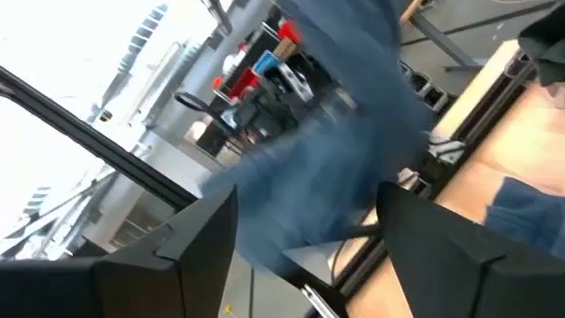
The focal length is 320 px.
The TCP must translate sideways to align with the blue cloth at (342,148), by 0.5 inches to the right.
